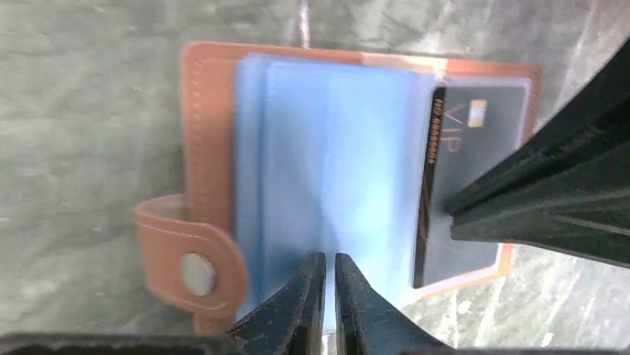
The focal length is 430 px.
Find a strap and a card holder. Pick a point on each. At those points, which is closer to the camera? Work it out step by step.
Strap: pixel (194, 262), depth: about 11.2 cm
Card holder: pixel (330, 133), depth: about 13.7 cm
Depths: 11.2 < 13.7
Closer: strap
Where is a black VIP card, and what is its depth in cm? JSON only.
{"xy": [476, 125], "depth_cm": 17.7}
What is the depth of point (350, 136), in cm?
14.1
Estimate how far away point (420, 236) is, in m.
0.179
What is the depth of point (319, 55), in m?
0.137
